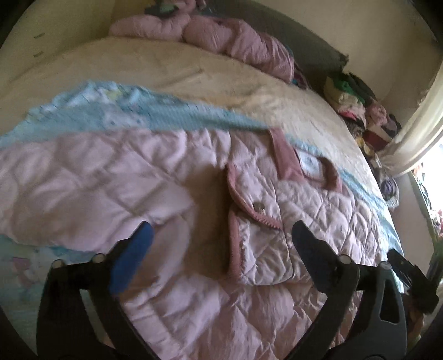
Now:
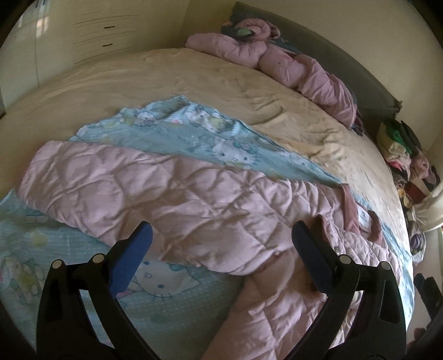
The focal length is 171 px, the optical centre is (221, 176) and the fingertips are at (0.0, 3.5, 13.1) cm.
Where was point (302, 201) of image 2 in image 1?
[203, 151]
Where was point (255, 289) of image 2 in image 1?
[138, 275]
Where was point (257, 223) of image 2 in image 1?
[123, 185]
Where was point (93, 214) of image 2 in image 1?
out of view
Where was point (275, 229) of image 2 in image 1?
[153, 190]
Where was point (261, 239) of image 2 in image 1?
[127, 205]
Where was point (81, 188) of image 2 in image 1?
out of view
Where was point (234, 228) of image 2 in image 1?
[93, 196]
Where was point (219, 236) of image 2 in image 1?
[75, 206]
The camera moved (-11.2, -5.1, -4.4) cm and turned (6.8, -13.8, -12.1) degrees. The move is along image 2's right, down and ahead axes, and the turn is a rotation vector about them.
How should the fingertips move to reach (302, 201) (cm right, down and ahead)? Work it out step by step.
Match in image 1: (203, 151)
Lens distortion: too large to triangulate
Depth: about 28.3 cm
Right of the camera: about 14.8 cm
Down from the camera: about 4.5 cm
From the fingertips = (right, down, depth) - fingertips = (14.8, 4.5, 28.3) - (0.0, 3.5, 13.1) = (14.8, 1.0, 15.2) cm
Between the fingers? no
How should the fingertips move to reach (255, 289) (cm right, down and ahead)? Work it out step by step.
Match in image 1: (138, 275)
Lens distortion: too large to triangulate
Depth: about 17.8 cm
Right of the camera: about 4.3 cm
Down from the camera: about 14.3 cm
From the fingertips = (right, down, depth) - fingertips = (4.3, 14.3, 17.8) - (0.0, 3.5, 13.1) = (4.3, 10.8, 4.7) cm
Between the fingers? no
